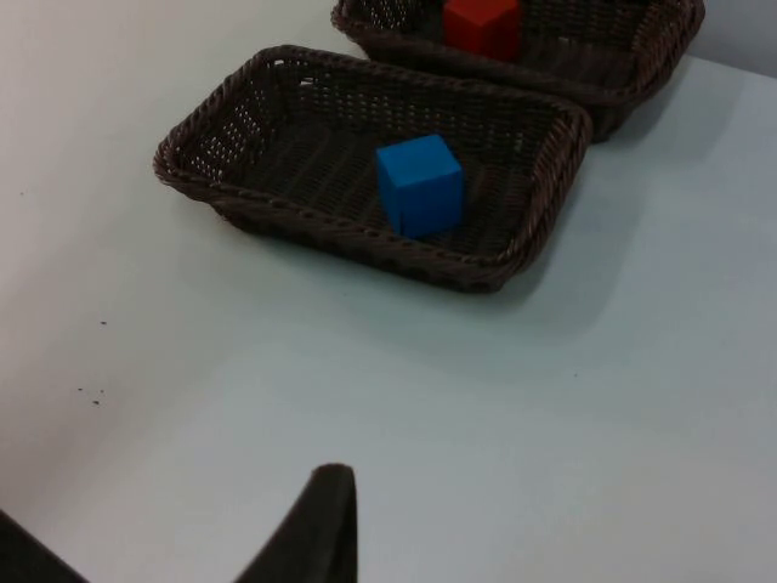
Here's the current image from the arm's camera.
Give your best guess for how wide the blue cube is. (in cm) About 6.4 centimetres
